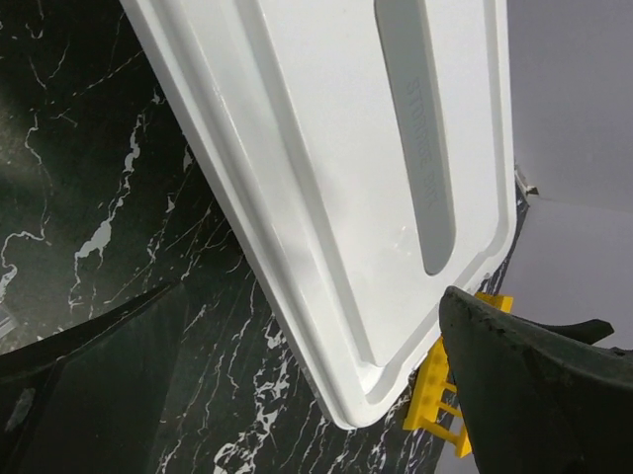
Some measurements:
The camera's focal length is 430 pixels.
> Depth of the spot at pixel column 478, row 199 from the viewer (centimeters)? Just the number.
30.1
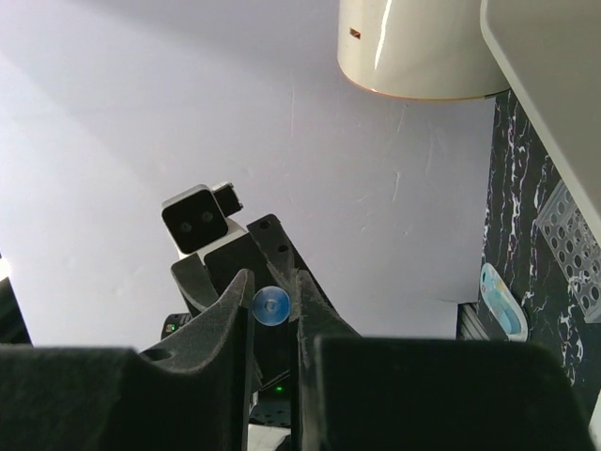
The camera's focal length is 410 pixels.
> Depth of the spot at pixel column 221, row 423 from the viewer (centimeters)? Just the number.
6.5
